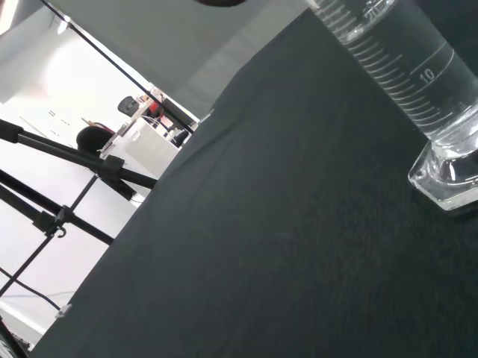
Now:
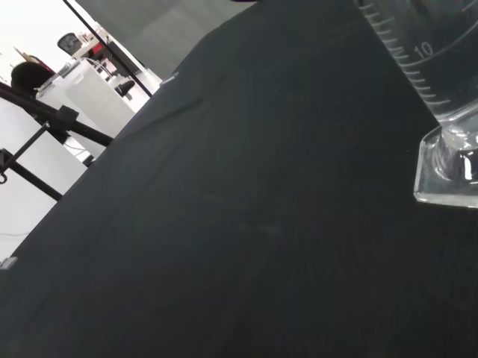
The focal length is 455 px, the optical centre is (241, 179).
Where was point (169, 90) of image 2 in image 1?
[206, 126]
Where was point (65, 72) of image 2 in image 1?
[123, 131]
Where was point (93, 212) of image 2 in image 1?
[137, 249]
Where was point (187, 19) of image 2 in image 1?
[228, 64]
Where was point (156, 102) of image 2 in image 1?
[195, 139]
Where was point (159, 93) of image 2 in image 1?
[198, 131]
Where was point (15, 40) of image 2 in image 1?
[80, 111]
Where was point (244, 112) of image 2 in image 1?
[269, 129]
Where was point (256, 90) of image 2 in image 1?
[280, 107]
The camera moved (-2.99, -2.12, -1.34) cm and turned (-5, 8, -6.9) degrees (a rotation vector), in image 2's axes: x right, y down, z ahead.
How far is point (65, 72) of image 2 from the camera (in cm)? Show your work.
Same point in image 1: (123, 131)
Lens distortion: small
Without the rotation = (123, 131) rotated by (5, -8, 6.9) degrees = (60, 68)
Disparity in x = 60 - 65 = -5 px, too small to triangulate
Depth ~ 265.6 cm
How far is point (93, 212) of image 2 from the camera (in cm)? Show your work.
Same point in image 1: (137, 249)
Lens distortion: small
Without the rotation = (137, 249) rotated by (5, -8, 6.9) degrees = (63, 194)
Disparity in x = 63 - 93 = -30 px
Pixels from centre = 63 - 241 = -178 px
Depth = (focal length * move right - pixels from centre * move ahead) / disparity = (455 * (-2.99) - (-178) * (-1.34)) / (-30) = (-1360.45 - 238.52) / (-30) = -1598.97 / (-30) = 53.3 cm
